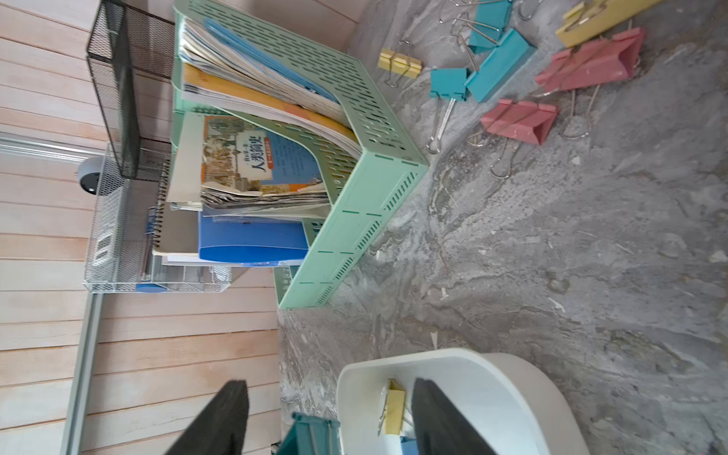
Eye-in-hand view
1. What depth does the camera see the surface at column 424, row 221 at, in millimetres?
The camera is 343 millimetres from the surface at column 424, row 221.
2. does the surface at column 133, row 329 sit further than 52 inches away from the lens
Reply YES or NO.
NO.
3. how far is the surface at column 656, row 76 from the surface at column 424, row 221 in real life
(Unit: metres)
The distance is about 0.197 metres.
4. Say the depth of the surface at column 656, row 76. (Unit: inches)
About 7.8 inches from the camera.
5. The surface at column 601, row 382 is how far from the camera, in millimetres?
204 millimetres.
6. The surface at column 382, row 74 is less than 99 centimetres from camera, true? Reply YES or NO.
YES.
